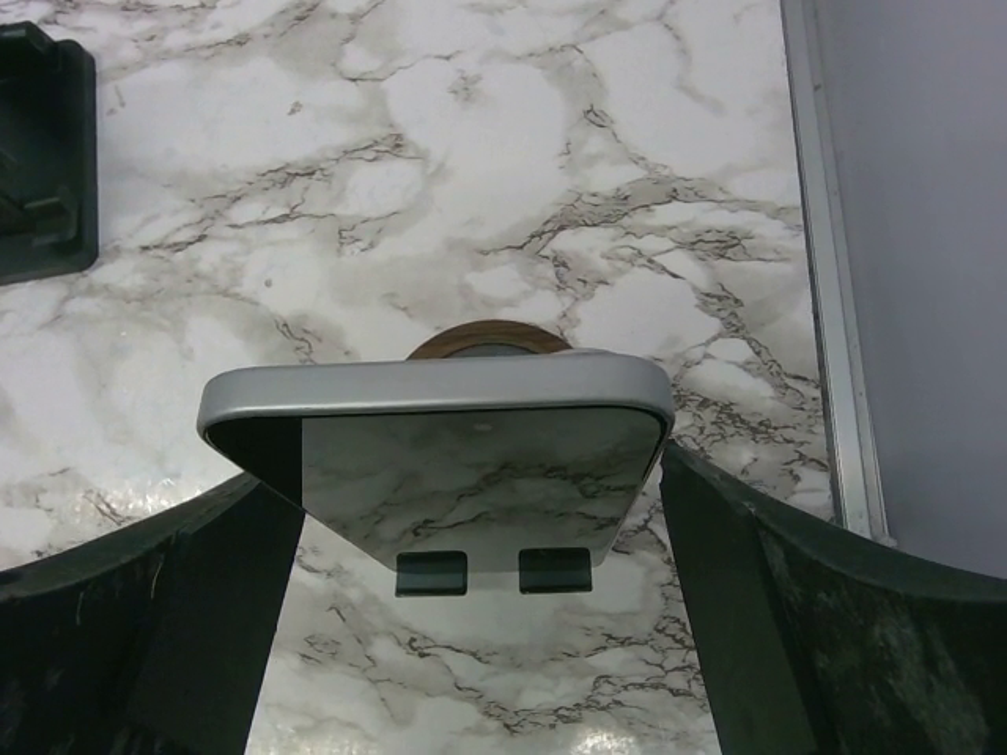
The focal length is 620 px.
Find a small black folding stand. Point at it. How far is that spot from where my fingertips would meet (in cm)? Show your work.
Where the fingertips would meet: at (482, 462), depth ≈ 14.9 cm
Small black folding stand: at (47, 77), depth ≈ 27.9 cm
Ahead = object depth − fingertip depth = 27.9 − 14.9 = 13.0 cm
Right of the fingertips ≈ -20.4 cm
Down from the fingertips ≈ -15.8 cm
Straight-line distance = √(ahead² + right² + down²) = √(13.0² + (-20.4)² + (-15.8)²) = 28.9 cm
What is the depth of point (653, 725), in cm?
22.2
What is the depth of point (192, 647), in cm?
9.5
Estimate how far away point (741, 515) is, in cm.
9.8
